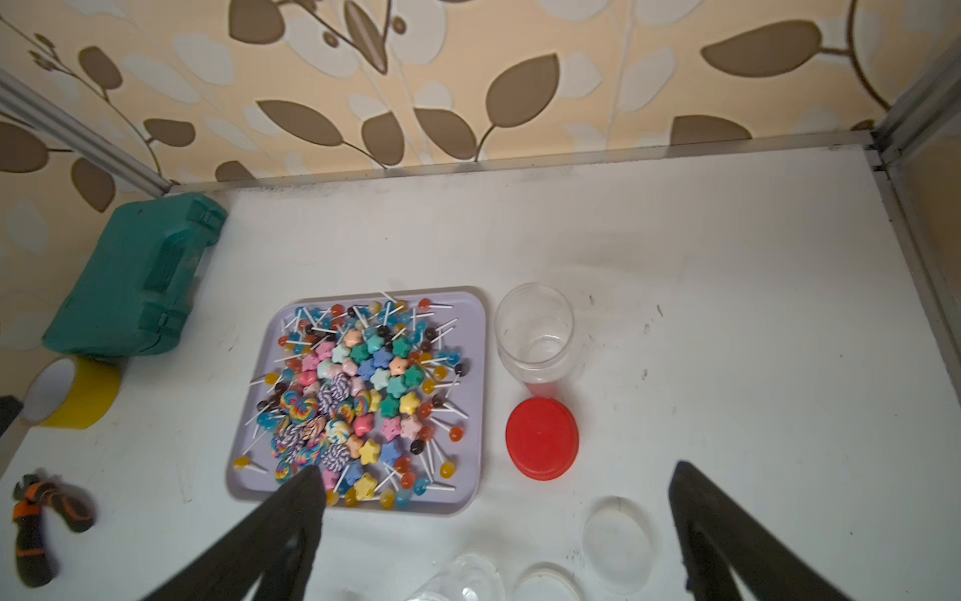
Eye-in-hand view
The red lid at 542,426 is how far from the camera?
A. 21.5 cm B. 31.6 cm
B. 31.6 cm
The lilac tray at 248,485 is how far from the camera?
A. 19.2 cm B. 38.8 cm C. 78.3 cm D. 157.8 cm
B. 38.8 cm
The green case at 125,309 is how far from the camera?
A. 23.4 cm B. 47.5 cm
B. 47.5 cm
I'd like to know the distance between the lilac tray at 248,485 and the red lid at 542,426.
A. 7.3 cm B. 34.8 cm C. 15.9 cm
B. 34.8 cm
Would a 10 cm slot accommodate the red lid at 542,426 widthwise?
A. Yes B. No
A. Yes
